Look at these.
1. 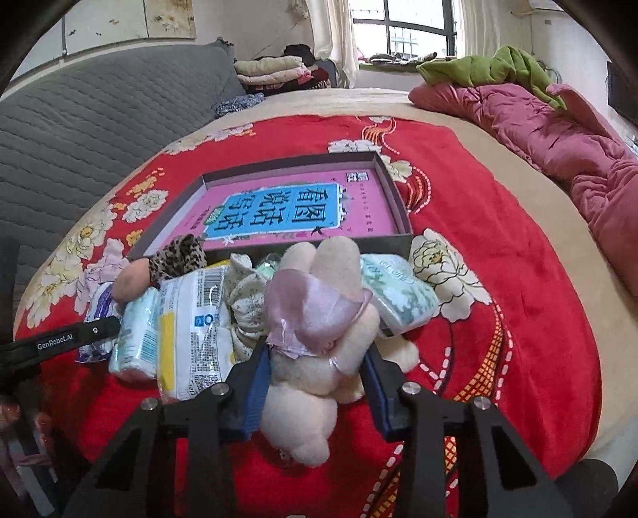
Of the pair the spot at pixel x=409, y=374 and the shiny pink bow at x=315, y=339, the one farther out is the spot at pixel x=409, y=374.
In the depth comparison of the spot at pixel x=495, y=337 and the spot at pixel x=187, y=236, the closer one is the spot at pixel x=495, y=337.
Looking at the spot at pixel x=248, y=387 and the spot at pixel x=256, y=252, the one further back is the spot at pixel x=256, y=252.
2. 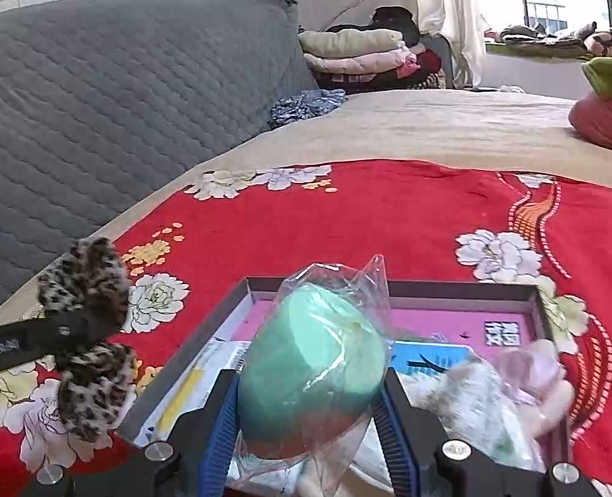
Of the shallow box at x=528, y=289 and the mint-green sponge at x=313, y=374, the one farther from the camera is the shallow box.
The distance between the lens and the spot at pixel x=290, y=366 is 98 mm.
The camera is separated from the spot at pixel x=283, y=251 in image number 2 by 483 mm.
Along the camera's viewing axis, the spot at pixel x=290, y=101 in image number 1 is 1011 mm out.
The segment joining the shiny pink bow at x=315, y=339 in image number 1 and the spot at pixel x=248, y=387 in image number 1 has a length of 34 mm.
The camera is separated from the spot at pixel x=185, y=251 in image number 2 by 523 mm.
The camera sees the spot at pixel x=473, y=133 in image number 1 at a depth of 544 mm.
